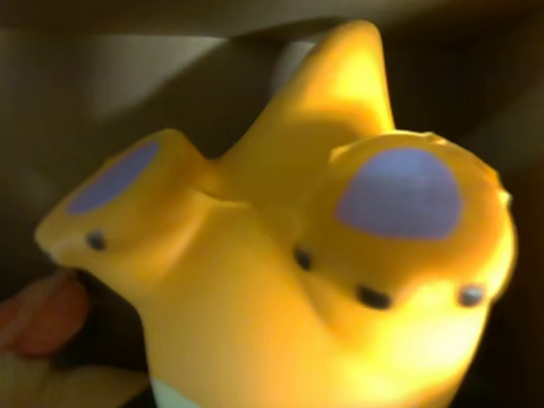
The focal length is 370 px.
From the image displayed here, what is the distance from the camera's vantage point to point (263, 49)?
121 mm

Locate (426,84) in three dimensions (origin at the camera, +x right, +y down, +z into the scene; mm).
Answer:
(52, -40, 119)

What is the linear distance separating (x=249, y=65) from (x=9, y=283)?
0.114m

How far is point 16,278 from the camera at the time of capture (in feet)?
0.455

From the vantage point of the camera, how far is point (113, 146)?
0.430 ft

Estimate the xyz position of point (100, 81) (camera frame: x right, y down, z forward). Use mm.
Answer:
(-60, -43, 136)

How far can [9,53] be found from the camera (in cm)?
13.0

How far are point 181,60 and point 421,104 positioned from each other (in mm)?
81

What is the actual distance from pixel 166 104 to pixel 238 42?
1.26 inches

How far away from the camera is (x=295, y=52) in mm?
120

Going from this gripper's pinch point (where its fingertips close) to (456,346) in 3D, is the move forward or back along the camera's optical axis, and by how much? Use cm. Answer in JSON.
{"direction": "back", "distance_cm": 4.8}

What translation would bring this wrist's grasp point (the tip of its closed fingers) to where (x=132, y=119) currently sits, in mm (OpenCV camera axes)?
(-56, -63, 36)

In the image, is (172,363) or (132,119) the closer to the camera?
(172,363)

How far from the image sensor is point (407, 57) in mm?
118

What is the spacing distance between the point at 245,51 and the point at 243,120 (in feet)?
0.073

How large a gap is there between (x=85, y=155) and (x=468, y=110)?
131 millimetres

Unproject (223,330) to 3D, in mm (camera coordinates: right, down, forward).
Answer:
(-7, 18, 55)

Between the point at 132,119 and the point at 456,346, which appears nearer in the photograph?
the point at 456,346

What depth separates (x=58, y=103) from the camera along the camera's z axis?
0.132 metres

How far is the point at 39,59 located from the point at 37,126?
2.2 centimetres

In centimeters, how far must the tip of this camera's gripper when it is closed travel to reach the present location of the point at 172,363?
4.4

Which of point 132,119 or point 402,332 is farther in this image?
point 132,119

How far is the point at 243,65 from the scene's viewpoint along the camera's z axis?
123 millimetres

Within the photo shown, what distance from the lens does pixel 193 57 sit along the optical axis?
0.124 m
